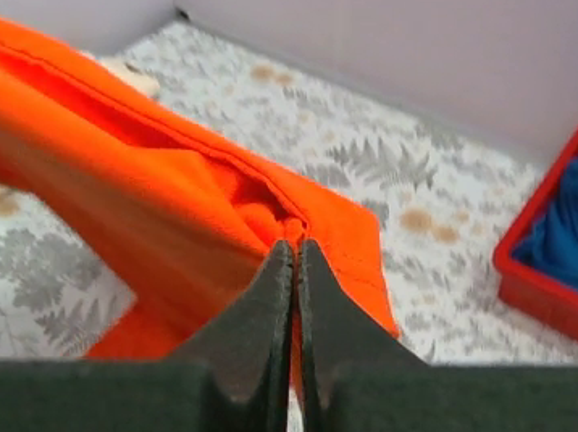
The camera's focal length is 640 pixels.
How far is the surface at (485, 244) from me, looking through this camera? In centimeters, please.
It's roughly 76.0 centimetres from the lens.

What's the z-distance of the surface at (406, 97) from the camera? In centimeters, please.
It's about 96.1 centimetres away.

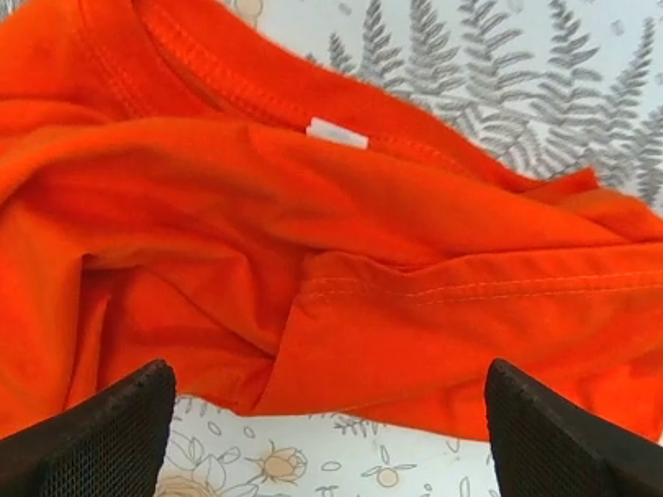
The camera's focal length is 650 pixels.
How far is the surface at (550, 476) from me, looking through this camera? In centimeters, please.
It's roughly 10.2 centimetres from the lens.

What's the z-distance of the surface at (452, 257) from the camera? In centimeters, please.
It's about 23.7 centimetres away.

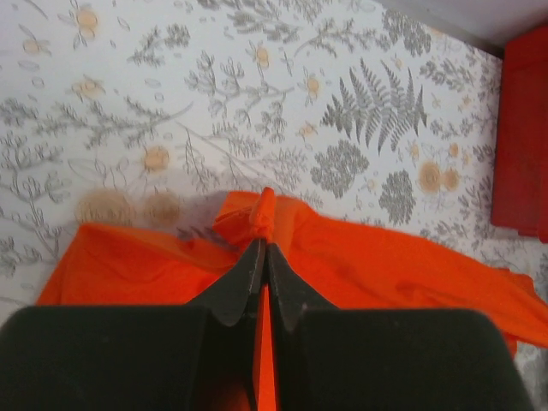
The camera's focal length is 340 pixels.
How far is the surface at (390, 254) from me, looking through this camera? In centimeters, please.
It's roughly 36.6 centimetres from the lens.

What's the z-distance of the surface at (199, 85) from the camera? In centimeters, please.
It's about 27.4 centimetres away.

